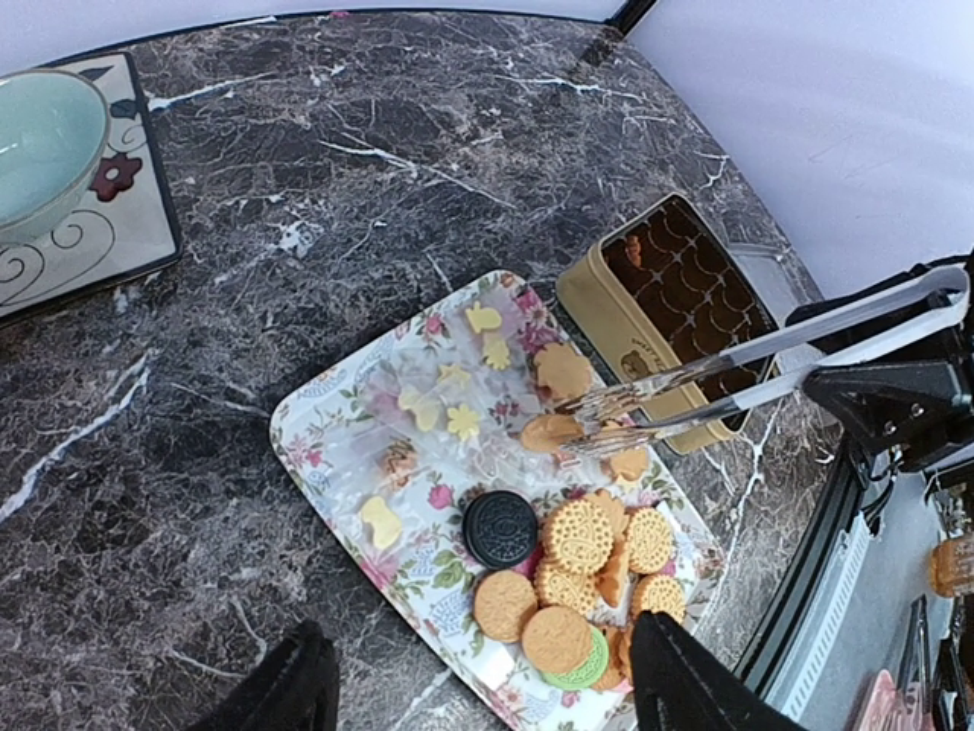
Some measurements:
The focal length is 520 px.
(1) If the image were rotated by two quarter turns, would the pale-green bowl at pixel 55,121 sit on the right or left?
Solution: right
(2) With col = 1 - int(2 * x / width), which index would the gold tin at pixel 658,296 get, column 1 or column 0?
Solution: column 0
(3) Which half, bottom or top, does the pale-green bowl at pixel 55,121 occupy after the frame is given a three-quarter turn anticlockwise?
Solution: top
